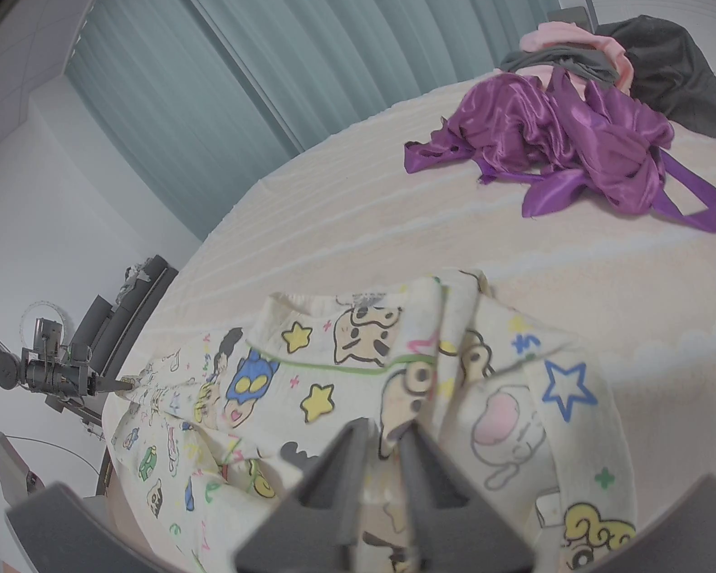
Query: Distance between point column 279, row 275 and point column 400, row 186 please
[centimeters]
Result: Going straight from point column 279, row 275 to point column 400, row 186 covers 19.2 centimeters.
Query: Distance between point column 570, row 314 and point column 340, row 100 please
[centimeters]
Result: Going straight from point column 570, row 314 to point column 340, row 100 covers 153.5 centimeters.
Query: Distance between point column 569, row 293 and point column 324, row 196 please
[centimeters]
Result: Going straight from point column 569, row 293 to point column 324, row 196 covers 40.2 centimeters.
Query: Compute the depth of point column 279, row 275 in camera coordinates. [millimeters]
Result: From the lens, point column 279, row 275 is about 297 millimeters away.
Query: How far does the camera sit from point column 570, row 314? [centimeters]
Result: Relative to the camera, point column 570, row 314 sits at a depth of 9.5 centimeters.
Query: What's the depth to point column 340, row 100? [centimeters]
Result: Looking through the camera, point column 340, row 100 is about 115.7 centimeters away.
